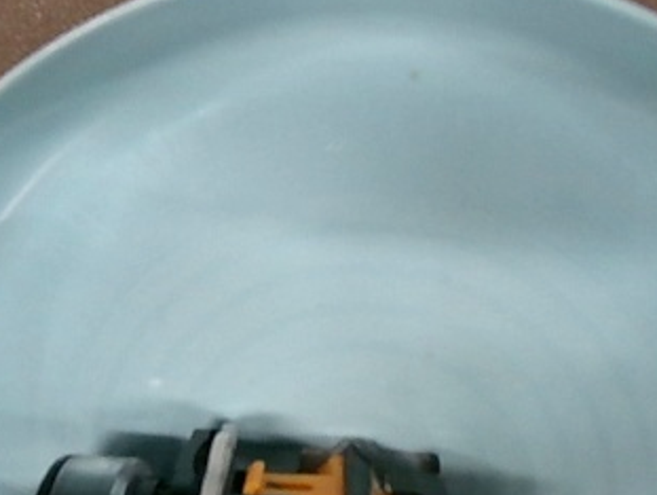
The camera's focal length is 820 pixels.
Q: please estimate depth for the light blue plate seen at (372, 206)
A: 13.5 centimetres from the camera.
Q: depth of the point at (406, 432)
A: Approximately 14.4 centimetres.
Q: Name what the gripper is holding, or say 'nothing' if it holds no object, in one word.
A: Nothing
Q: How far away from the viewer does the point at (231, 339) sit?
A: Its depth is about 14.2 centimetres.
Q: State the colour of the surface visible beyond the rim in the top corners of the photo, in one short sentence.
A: The surface in the top corners is brown.
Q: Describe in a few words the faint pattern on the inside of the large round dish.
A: Faint concentric curved rings
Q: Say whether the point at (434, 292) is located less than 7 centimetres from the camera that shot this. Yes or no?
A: no
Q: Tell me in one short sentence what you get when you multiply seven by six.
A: Seven multiplied by six is forty-two.
